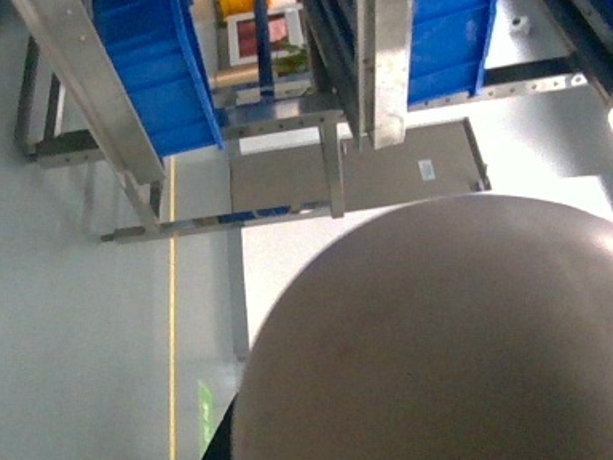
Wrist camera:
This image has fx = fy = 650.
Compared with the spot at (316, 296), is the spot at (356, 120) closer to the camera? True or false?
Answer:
false
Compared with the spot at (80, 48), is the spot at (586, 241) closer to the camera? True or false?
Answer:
true
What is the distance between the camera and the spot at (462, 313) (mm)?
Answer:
Roughly 75 mm.
